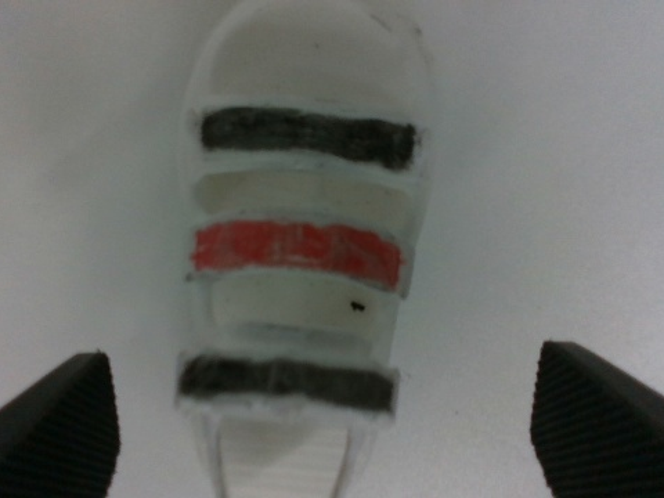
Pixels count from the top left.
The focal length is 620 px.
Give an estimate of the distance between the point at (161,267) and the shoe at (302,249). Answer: 58 mm
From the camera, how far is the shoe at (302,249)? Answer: 114 mm
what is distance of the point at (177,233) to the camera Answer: 154 mm
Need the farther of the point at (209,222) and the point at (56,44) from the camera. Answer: the point at (56,44)
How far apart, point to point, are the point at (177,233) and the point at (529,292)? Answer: 89 mm
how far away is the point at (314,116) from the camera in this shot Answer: 114 mm
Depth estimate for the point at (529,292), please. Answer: 159 mm
